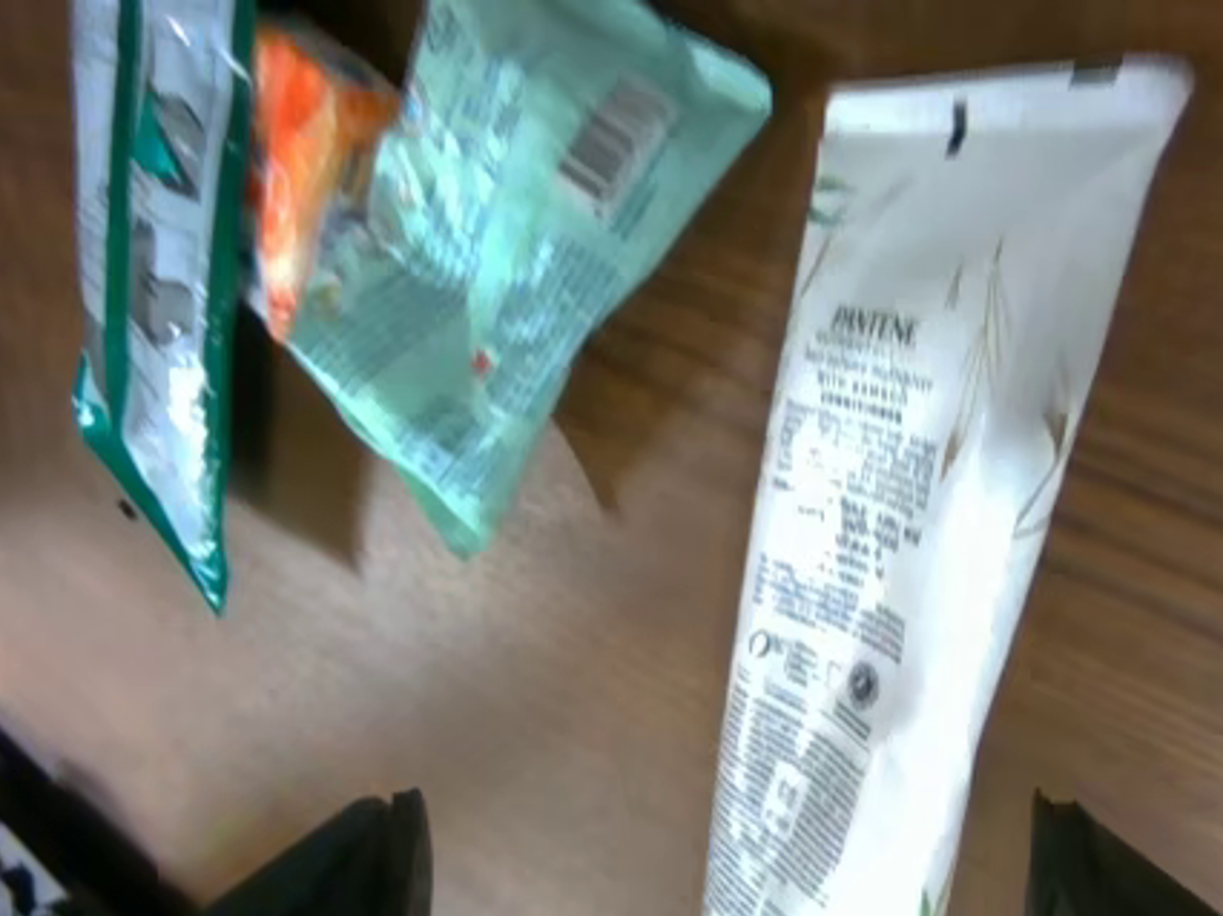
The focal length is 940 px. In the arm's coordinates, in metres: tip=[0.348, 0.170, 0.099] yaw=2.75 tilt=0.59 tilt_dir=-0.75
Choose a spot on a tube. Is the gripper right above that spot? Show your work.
Tube: at (986, 167)
Spot straight below the gripper: (999, 581)
Error right in the image ≈ -0.003 m
Error up in the image ≈ 0.076 m
Image right, in the arm's axes = (cos(yaw), sin(yaw)) = (cos(2.75), sin(2.75)) = (-0.924, 0.382)
Image up, in the arm's axes = (-sin(yaw), cos(yaw)) = (-0.382, -0.924)
Move = error right * image right + error up * image up = -0.003 * (-0.924, 0.382) + 0.076 * (-0.382, -0.924) = (-0.026, -0.071) m
New position = tip + move = (0.348, 0.170) + (-0.026, -0.071) = (0.322, 0.099) m
Length of the move = sqrt((-0.026)^2 + (-0.071)^2) = 0.076 m
Lined up (within 0.02 m)? 0.076 >= 0.02, so no
